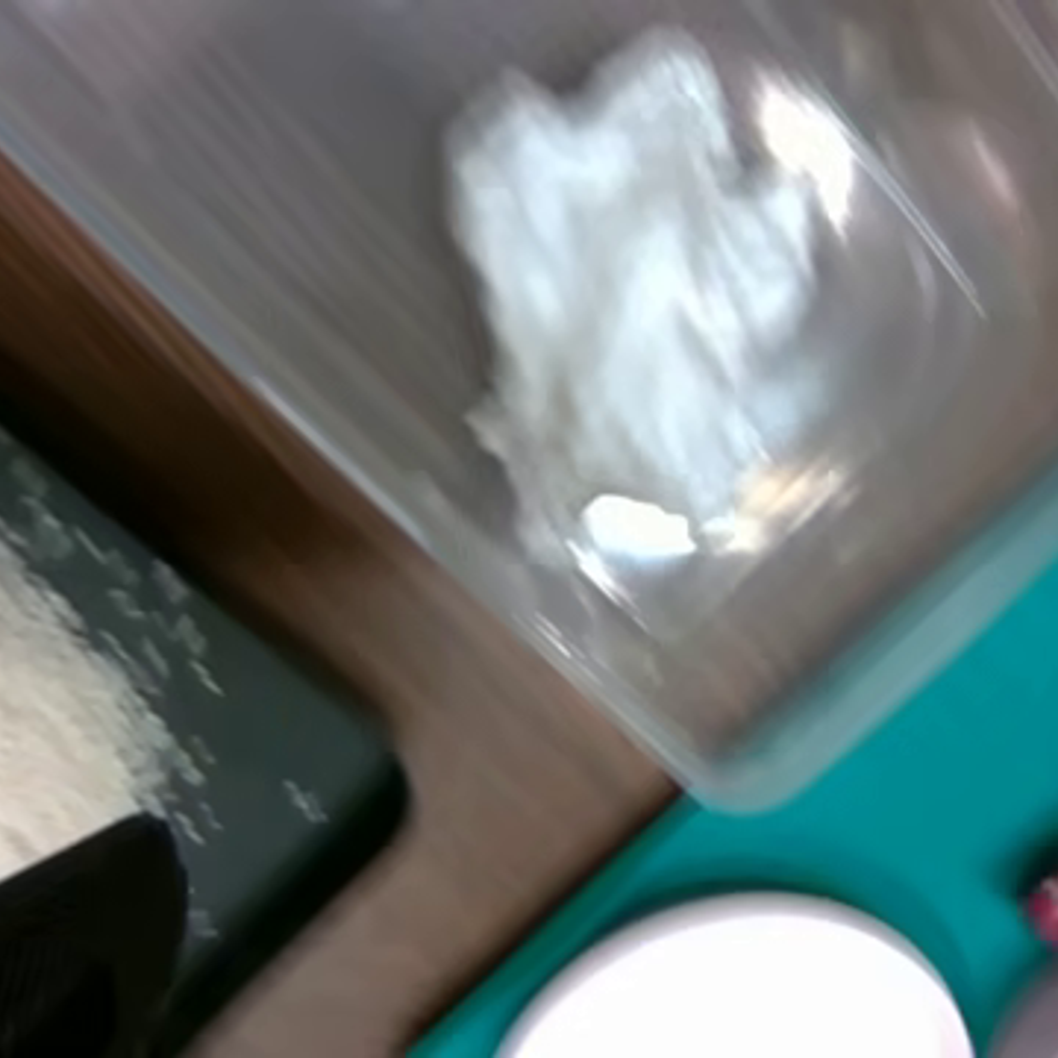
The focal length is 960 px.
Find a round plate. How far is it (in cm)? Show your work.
Location: (768, 971)
Endpoints: (556, 975), (936, 975)
Apparent size = 936 - 556 = 380 px
Real size ≈ 14.0 cm
Distance from the camera = focal length · real size / apparent size = 960 · 14.0 / 380 = 35.4 cm
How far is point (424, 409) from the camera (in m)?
0.297
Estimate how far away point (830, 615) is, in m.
0.335
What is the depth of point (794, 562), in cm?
32.9
